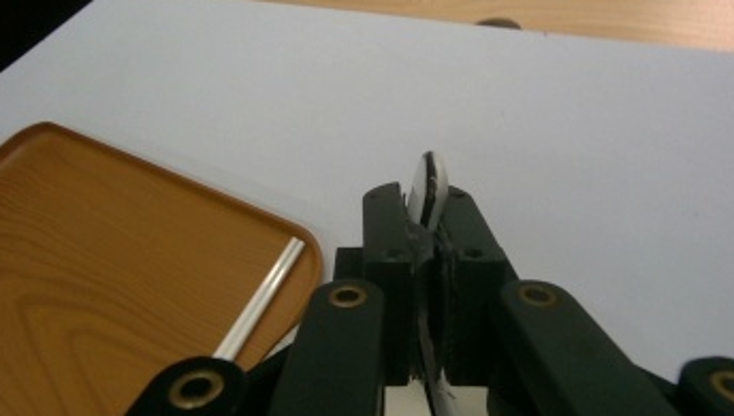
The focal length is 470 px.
Which is more close to camera, pixel (122, 126) or pixel (186, 333)? Format: JSON
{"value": "pixel (186, 333)"}

is pixel (225, 267) more distant from the lens than pixel (615, 24)
Format: JSON
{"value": false}

From this vantage point, how far off is pixel (118, 237) in m? Format: JSON
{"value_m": 0.333}

Depth to pixel (613, 45), please. In m, please. Format: JSON
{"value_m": 0.319}

Distance of pixel (479, 112) from the lens in m? Format: JSON
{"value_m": 0.317}

